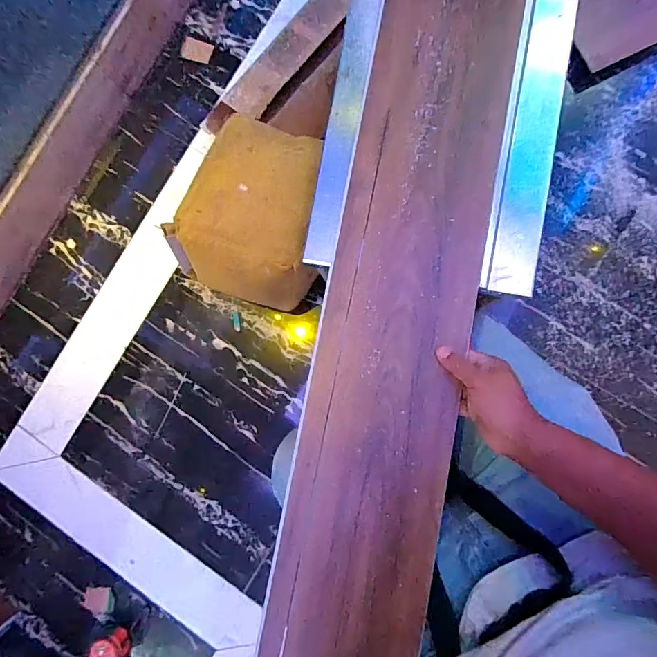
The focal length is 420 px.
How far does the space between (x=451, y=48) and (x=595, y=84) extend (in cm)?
41.4

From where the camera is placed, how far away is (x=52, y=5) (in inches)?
26.51

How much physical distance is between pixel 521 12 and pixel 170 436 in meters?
0.890

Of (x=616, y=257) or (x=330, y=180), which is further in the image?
(x=616, y=257)

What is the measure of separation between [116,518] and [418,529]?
0.654 meters

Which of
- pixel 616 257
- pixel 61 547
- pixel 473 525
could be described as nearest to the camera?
pixel 473 525

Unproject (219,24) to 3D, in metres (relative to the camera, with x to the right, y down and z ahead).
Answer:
(-0.223, -0.622, 0.855)

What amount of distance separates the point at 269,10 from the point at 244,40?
7.8cm

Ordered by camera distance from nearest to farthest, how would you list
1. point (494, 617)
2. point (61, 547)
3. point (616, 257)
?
point (494, 617)
point (616, 257)
point (61, 547)

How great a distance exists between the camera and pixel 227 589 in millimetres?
808

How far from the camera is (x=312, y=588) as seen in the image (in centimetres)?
49.3

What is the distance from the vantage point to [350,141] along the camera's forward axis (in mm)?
544

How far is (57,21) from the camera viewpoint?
27.18 inches

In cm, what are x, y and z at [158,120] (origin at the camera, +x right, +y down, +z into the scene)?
(-35.4, -43.2, 86.8)

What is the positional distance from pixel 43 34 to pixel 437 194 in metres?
0.705

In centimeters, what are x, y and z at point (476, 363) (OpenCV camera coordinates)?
(17.4, 4.1, 49.1)

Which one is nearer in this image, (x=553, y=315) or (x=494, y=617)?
(x=494, y=617)

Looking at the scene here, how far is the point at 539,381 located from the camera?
55.5 centimetres

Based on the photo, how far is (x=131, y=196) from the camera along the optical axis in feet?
2.813

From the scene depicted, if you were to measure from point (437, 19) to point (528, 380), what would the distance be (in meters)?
0.482

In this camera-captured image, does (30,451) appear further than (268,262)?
Yes

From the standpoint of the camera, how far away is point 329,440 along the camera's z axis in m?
0.514

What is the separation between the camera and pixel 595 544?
0.438 meters
